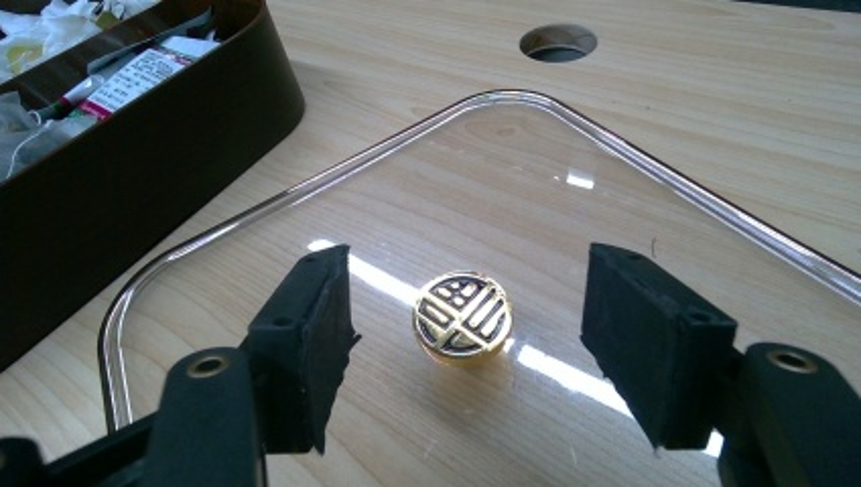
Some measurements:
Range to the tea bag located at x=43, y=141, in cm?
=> 19.1
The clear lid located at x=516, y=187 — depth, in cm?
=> 21.5
